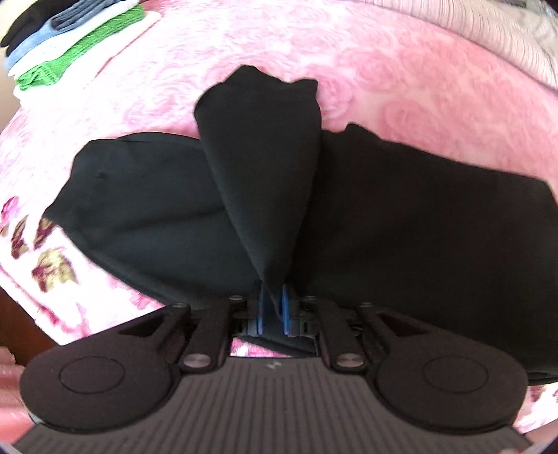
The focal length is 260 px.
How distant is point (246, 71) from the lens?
0.288 meters

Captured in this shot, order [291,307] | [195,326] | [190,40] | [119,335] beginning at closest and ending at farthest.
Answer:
[119,335] < [195,326] < [291,307] < [190,40]

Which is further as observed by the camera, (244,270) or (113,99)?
(113,99)

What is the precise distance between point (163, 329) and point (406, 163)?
0.230 metres

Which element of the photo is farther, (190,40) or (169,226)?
(190,40)

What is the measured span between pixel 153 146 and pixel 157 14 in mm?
505

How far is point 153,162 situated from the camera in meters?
0.231

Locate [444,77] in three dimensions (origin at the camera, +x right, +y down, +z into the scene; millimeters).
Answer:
(299, -257, 333)

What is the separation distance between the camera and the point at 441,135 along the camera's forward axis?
263mm

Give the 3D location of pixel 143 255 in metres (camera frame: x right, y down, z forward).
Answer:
(-0.109, 0.027, 0.195)

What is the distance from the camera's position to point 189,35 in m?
0.377

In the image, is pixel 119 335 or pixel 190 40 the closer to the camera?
pixel 119 335

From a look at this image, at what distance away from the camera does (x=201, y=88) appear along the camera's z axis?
293 millimetres

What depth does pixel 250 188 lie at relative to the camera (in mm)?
186

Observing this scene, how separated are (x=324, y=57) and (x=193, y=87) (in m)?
0.194

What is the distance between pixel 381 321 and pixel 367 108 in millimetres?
270

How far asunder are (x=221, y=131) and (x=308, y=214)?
0.345ft

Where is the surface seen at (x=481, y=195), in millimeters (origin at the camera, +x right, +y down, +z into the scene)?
(210, -28, 203)

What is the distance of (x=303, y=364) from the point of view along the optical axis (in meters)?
0.059

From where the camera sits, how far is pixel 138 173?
8.93 inches

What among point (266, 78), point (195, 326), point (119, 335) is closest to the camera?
point (119, 335)

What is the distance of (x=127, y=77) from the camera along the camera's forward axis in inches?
12.92

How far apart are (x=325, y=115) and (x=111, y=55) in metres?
0.452
